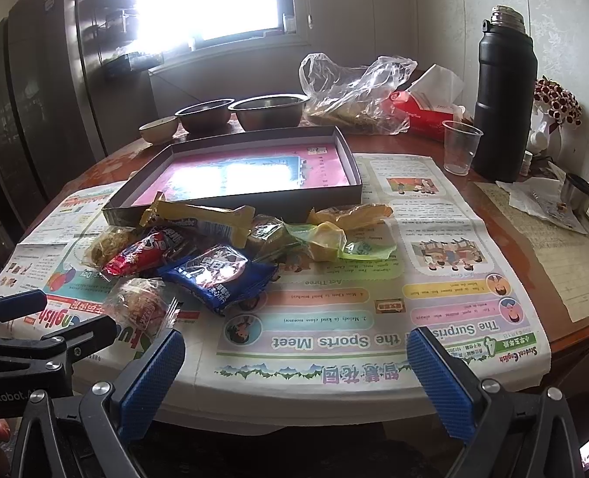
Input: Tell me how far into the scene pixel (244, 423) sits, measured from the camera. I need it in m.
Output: 0.145 m
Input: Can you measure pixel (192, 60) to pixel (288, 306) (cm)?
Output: 154.8 cm
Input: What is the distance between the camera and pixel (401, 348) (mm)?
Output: 156 mm
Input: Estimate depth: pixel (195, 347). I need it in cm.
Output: 16.8 cm
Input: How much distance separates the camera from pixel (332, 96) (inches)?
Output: 19.0 in
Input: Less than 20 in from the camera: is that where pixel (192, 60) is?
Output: no
